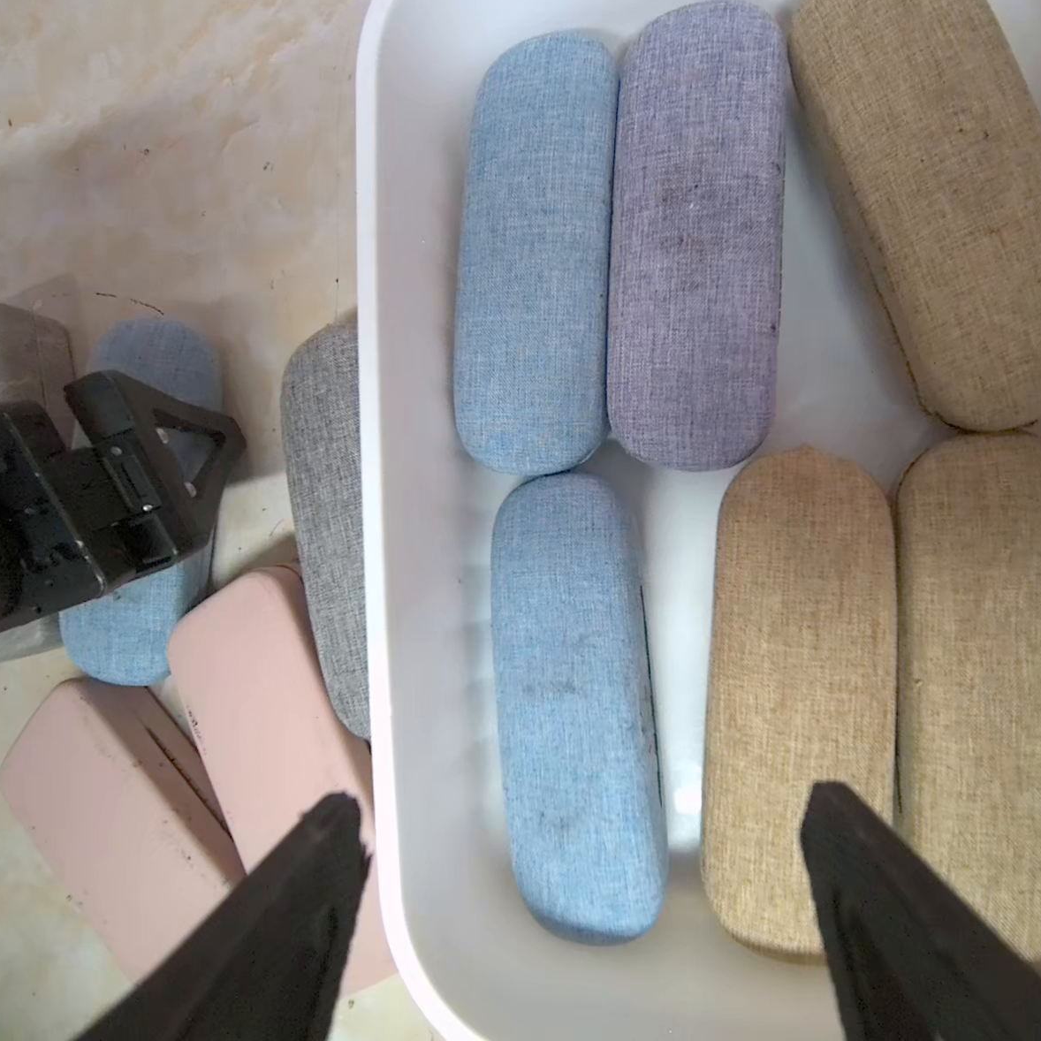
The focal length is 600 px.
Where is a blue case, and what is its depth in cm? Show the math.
Position in the image: (576, 715)
Edges: (497, 717), (651, 702)
Size in pixels = √((651 − 497)² + (717 − 702)²) = 155 px
Actual size ≈ 5.9 cm
Depth = focal length × actual size / size in pixels = 600 × 5.9 / 155 = 22.8 cm
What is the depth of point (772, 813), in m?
0.20
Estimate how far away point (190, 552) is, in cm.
22.8
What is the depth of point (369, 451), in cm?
20.3
